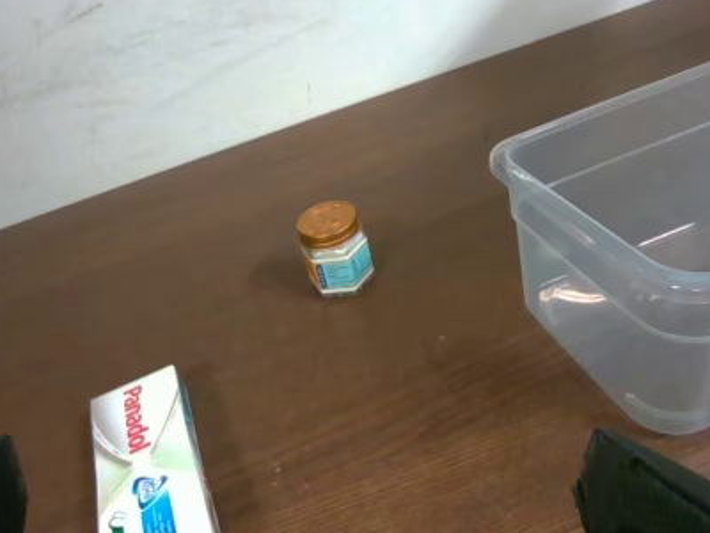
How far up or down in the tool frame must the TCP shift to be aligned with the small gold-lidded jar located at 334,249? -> down: 3.2 inches
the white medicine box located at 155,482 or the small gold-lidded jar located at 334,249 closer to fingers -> the white medicine box
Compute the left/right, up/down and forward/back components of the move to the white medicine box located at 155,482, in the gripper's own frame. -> left: 2.7 inches, down: 5.4 inches, forward: 4.8 inches
